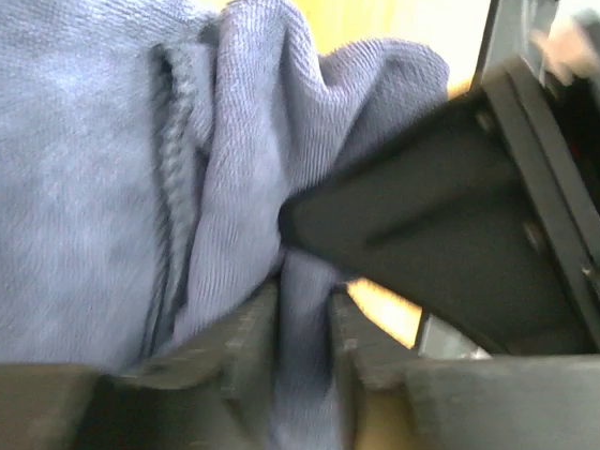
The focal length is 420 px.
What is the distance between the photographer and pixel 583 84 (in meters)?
0.076

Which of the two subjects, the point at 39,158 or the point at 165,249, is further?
the point at 165,249

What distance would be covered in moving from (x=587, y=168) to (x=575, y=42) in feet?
0.091

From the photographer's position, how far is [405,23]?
0.205 metres

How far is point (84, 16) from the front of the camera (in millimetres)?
101

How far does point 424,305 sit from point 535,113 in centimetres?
5.5

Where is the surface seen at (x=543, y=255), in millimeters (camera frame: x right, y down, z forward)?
(58, 7, 96)

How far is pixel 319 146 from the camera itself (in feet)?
0.414

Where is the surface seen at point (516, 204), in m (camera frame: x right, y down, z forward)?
(0.053, -0.005, 0.100)

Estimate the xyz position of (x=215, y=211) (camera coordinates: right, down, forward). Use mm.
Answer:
(-24, -4, 121)

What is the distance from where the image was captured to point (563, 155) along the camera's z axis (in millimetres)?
85

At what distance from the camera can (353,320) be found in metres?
0.107

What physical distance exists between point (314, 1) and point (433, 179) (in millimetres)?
90

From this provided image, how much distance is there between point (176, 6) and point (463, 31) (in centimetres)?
19.9

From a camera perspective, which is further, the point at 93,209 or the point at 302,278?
the point at 302,278

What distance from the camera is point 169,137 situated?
117 millimetres

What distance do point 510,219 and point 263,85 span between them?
75 millimetres

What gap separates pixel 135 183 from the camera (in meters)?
0.116

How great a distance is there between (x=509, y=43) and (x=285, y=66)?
10.16 inches

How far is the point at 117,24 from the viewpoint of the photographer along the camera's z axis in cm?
10.7
